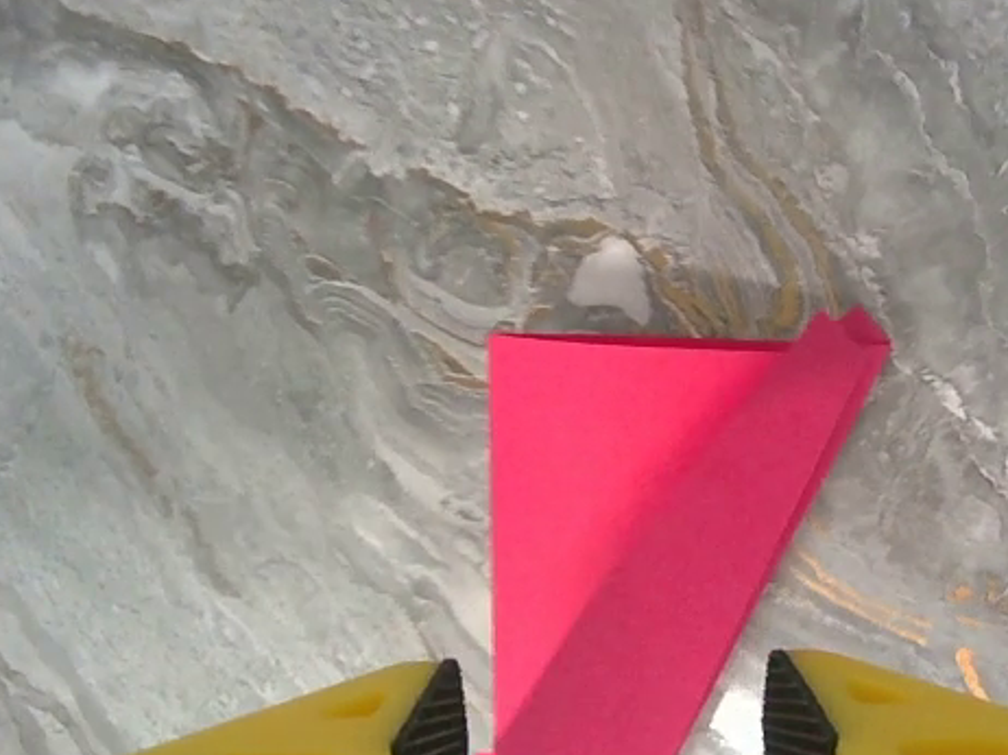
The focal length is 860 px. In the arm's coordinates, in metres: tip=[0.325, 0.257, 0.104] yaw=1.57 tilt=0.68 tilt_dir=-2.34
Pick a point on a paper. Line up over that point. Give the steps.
Paper: at (657, 465)
Going straight down, the gripper lands at: (839, 550)
Offset right in the image ≈ -0.037 m
Offset up in the image ≈ 0.017 m
Image right, in the arm's axes = (cos(yaw), sin(yaw)) = (cos(1.57), sin(1.57)) = (0.001, 1.000)
Image up, in the arm's axes = (-sin(yaw), cos(yaw)) = (-1.000, 0.001)
Move = offset right × image right + offset up × image up = -0.037 × (0.001, 1.000) + 0.017 × (-1.000, 0.001) = (-0.017, -0.037) m
Target = tip + move = (0.325, 0.257) + (-0.017, -0.037) = (0.308, 0.220) m
Distance to move = √((-0.017)² + (-0.037)²) = 0.041 m
Lined up to begin with (within 0.02 m)? 0.041 ≥ 0.02, so no
